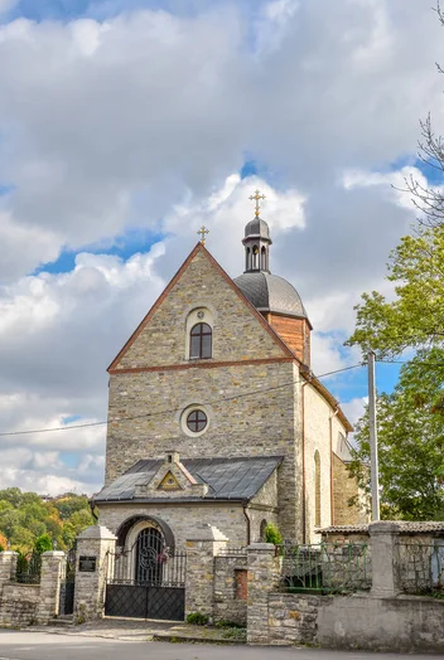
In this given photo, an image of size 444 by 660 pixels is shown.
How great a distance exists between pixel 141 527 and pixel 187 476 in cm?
212

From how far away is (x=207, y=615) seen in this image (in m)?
16.7

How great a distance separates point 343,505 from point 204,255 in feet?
41.4

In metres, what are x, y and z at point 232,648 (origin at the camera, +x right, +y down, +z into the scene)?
(0.21, 6.31, 14.15)

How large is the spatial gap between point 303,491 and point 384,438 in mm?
3606

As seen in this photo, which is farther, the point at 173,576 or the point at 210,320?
the point at 210,320

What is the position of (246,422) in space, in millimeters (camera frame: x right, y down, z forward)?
(863, 3253, 25159)

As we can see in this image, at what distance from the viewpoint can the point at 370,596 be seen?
13.6 meters

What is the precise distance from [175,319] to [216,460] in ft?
18.7

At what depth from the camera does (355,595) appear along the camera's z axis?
13.9m

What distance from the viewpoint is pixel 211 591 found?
16817 mm

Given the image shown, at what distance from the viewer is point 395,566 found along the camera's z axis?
1363cm

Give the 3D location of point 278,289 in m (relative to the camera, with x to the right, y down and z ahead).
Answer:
(2.41, -1.75, 30.81)

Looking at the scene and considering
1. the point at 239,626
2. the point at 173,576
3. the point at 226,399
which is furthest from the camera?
the point at 226,399

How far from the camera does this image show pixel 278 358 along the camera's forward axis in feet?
83.0

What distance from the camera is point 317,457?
28.2 meters

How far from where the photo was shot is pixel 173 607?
694 inches

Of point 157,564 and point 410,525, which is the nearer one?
point 410,525

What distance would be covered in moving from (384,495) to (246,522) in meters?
6.52

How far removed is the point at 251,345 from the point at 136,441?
18.1 ft

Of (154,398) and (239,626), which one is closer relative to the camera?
(239,626)

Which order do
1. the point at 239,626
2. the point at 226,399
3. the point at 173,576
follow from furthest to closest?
the point at 226,399 > the point at 173,576 > the point at 239,626

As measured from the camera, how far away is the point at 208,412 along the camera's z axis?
25811mm
